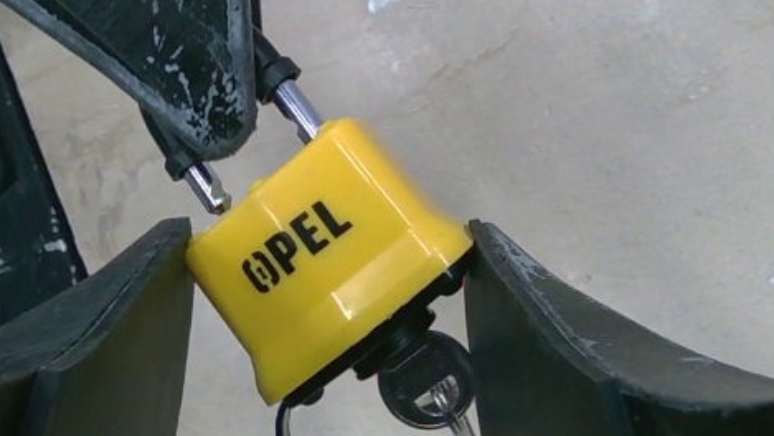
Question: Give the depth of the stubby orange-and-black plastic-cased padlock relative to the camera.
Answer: 0.128 metres

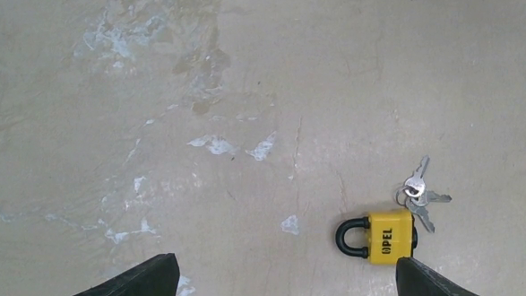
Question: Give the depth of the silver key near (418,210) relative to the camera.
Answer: 0.351 metres

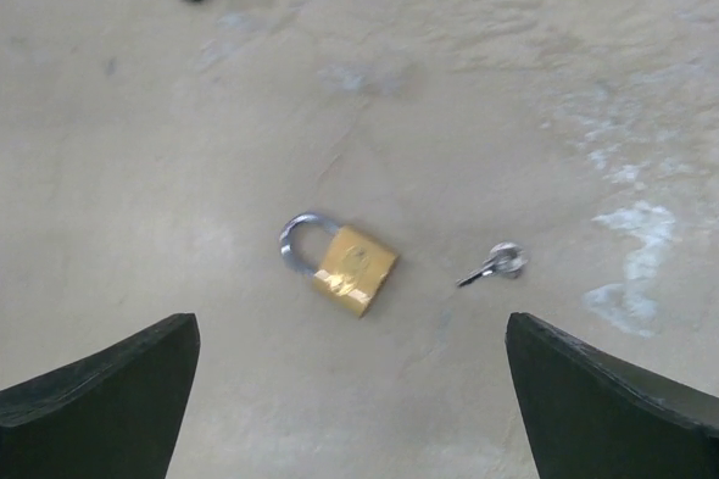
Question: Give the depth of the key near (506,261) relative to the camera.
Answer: 0.251 metres

